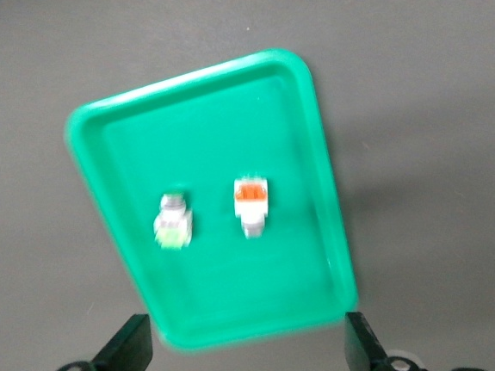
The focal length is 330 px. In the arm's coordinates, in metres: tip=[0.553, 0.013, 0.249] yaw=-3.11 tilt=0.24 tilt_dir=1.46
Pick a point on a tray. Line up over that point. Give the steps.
Tray: pixel (216, 110)
Where the gripper would land: (267, 199)
Gap right in the picture ≈ -0.055 m
Gap up in the picture ≈ 0.098 m
Picture right, in the arm's axes = (cos(yaw), sin(yaw)) = (cos(-3.11), sin(-3.11)) = (-1.000, -0.032)
Picture up, in the arm's axes = (-sin(yaw), cos(yaw)) = (0.032, -1.000)
Move = gap right × picture right + gap up × picture up = -0.055 × (-1.000, -0.032) + 0.098 × (0.032, -1.000) = (0.058, -0.096) m
Target = tip + move = (0.553, 0.013) + (0.058, -0.096) = (0.611, -0.083) m
Distance to move = √(0.058² + (-0.096)²) = 0.112 m
Lined up before moving (within 0.02 m)? 0.112 ≥ 0.02, so no
